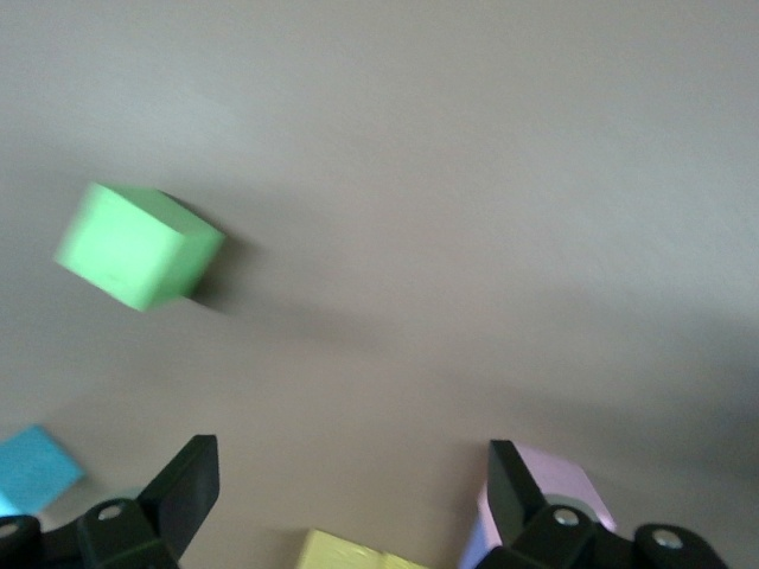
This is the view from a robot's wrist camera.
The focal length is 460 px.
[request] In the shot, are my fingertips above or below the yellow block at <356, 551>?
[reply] The fingertips appear above the yellow block at <356, 551> in the shot.
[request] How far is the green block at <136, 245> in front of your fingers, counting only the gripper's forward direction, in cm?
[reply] 13.2 centimetres or so.
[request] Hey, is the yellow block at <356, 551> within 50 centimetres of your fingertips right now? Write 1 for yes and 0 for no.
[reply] 1
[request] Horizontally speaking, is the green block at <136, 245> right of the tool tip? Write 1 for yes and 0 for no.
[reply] 0
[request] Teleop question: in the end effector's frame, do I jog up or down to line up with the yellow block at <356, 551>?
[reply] Shift down.
